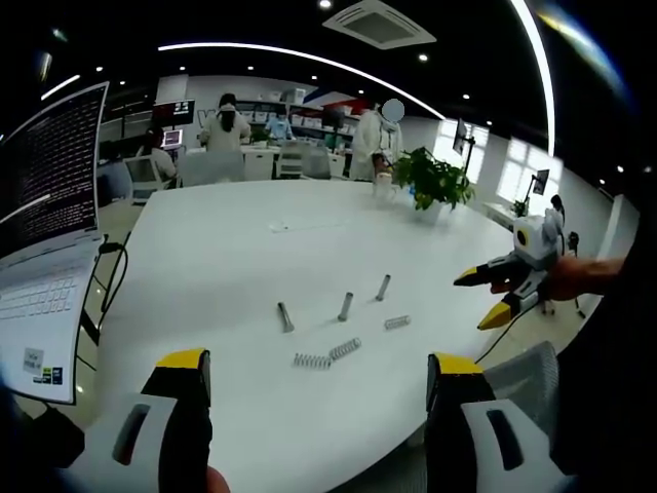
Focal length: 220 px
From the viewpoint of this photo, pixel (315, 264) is 0.504 meters away.
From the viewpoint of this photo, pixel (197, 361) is 0.080 meters away.
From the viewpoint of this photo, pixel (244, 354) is 0.277 meters away.
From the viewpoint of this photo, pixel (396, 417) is 0.220 meters away.
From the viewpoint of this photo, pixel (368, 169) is 1.621 meters away.
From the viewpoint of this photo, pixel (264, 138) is 3.193 meters away.
